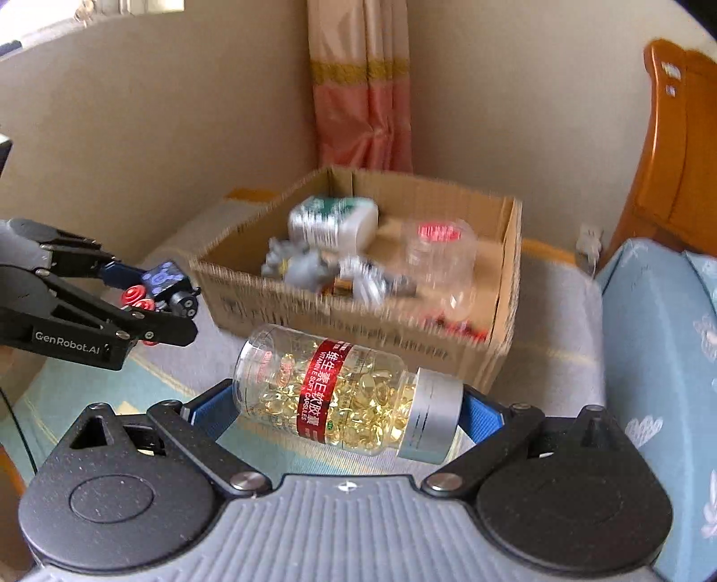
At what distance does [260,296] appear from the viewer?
9.55 inches

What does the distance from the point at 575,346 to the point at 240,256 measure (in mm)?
348

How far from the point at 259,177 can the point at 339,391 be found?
68.6cm

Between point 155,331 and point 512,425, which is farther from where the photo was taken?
point 155,331

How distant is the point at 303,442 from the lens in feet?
0.753

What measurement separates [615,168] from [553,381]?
927 mm

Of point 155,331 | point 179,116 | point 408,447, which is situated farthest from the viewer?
point 179,116

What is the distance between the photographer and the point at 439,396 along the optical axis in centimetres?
10.9

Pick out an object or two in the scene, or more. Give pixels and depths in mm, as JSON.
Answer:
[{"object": "box", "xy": [371, 326], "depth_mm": 213}, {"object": "red lid", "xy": [438, 232], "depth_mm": 314}, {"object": "green label", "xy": [331, 221], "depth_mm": 334}]

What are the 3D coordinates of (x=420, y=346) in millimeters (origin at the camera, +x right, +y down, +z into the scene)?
(44, 24, 207)

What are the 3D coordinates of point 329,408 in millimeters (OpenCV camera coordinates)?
(-7, 34, 111)

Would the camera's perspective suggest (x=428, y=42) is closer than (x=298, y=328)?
No

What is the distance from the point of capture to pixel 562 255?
1.273ft

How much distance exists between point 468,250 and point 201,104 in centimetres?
50.6

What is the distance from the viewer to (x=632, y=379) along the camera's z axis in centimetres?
48.9

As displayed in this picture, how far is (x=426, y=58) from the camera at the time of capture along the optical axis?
77.2 centimetres

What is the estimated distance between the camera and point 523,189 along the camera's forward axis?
925mm

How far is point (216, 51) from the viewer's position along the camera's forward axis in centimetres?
42.8
